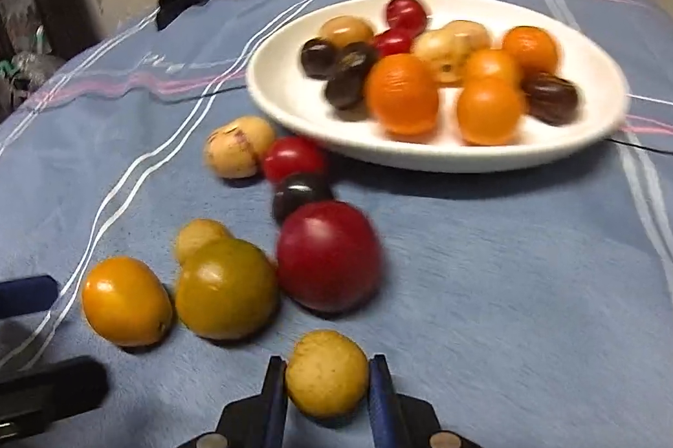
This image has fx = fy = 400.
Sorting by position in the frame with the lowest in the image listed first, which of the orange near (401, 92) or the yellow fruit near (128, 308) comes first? the yellow fruit
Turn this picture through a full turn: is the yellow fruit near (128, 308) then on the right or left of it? left
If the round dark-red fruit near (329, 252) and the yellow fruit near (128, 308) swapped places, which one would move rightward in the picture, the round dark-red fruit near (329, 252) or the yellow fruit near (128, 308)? the yellow fruit
